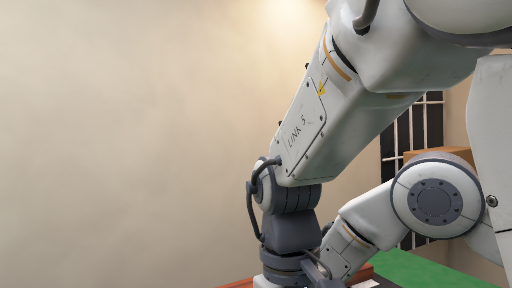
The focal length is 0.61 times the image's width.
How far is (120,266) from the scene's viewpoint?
1.313 m

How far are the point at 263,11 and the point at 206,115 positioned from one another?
1.987 feet

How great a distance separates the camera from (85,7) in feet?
4.005

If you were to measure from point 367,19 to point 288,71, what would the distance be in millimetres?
1559

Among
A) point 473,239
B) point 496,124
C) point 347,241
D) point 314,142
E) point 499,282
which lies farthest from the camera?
point 499,282

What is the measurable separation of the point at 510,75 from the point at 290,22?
1681 mm

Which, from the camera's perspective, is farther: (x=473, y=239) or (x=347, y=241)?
(x=347, y=241)

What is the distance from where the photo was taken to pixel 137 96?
132.0 cm

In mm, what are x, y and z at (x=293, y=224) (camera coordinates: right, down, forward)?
(40, 85, 336)

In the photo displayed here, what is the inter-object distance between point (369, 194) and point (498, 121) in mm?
309

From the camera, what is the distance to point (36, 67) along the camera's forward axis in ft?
3.789

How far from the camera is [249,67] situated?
5.110 ft

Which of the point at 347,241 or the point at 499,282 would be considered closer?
the point at 347,241

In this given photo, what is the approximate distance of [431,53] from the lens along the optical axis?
0.475ft

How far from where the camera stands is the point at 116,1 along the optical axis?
127.1 cm

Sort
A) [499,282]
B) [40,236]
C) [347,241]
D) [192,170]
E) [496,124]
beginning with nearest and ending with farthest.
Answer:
[496,124], [347,241], [40,236], [192,170], [499,282]

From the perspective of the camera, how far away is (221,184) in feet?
4.955

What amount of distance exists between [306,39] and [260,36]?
11.19 inches

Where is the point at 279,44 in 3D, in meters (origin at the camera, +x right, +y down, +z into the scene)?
(0.121, -0.513, 1.633)

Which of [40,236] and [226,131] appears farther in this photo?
[226,131]

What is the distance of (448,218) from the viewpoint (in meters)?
0.335

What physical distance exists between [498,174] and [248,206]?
0.257m

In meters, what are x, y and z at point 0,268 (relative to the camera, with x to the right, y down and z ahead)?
(-0.909, 0.443, 1.127)
